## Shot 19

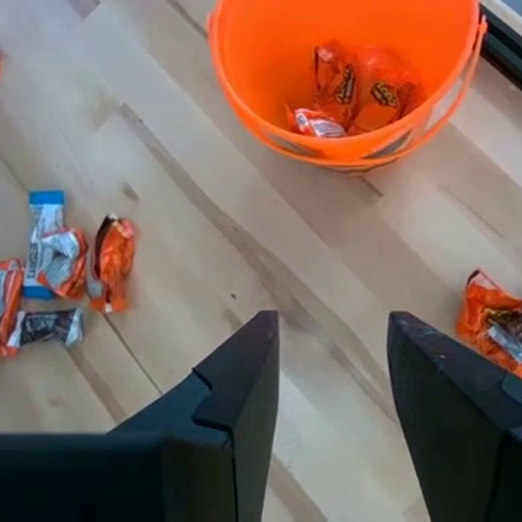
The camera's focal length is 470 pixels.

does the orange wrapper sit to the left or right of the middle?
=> left
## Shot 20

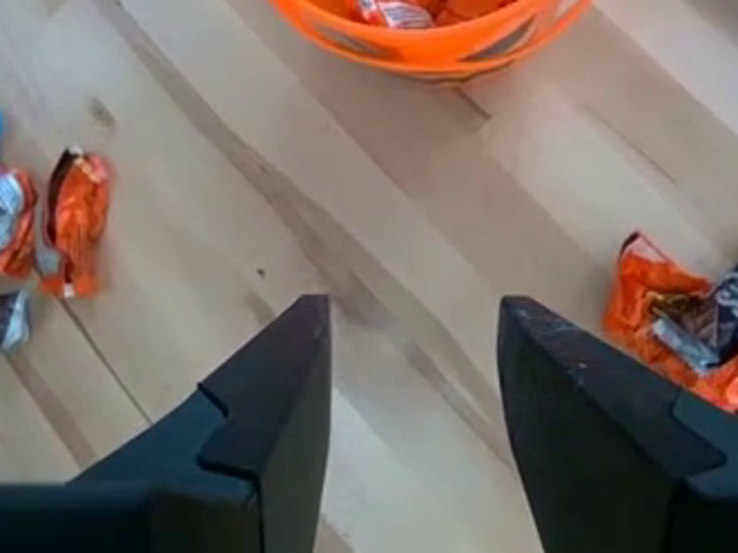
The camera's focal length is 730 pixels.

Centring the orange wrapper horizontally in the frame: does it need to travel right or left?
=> right
